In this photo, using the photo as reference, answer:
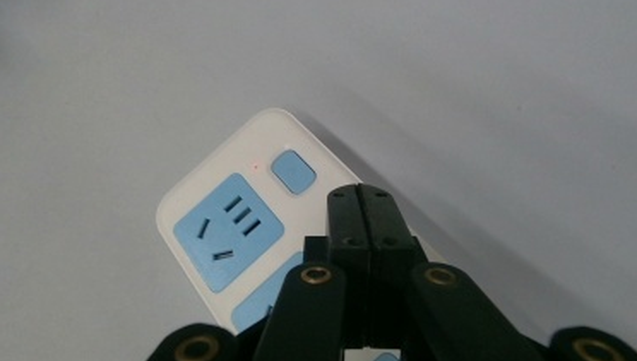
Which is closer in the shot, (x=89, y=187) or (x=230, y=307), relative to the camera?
(x=230, y=307)

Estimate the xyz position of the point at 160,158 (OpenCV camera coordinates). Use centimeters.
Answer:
(-8.3, -1.2, 19.4)

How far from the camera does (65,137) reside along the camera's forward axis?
0.716ft

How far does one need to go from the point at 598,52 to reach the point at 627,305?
10.1cm

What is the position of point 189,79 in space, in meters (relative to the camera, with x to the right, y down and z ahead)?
(-0.072, -0.057, 0.209)

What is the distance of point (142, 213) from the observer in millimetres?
185

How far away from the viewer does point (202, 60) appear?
211 mm

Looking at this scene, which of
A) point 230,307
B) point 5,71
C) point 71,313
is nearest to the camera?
point 230,307

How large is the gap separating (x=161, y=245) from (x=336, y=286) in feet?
0.442

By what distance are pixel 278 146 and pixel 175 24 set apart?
0.137 meters

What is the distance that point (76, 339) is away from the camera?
16.9cm

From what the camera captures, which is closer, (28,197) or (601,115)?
(601,115)

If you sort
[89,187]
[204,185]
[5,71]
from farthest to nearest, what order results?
[5,71] > [89,187] > [204,185]

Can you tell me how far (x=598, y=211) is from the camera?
13.5 centimetres

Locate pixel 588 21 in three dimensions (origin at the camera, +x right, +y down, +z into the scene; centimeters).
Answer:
(11.6, -6.9, 16.0)

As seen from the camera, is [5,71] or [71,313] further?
[5,71]

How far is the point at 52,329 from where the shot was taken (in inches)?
6.86

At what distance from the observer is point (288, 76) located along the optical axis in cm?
19.2

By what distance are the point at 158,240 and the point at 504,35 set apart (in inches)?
7.35

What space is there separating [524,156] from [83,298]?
208 millimetres

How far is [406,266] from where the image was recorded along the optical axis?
7.5cm

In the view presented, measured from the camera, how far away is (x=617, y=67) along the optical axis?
5.92 inches

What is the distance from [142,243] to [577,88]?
0.204 metres
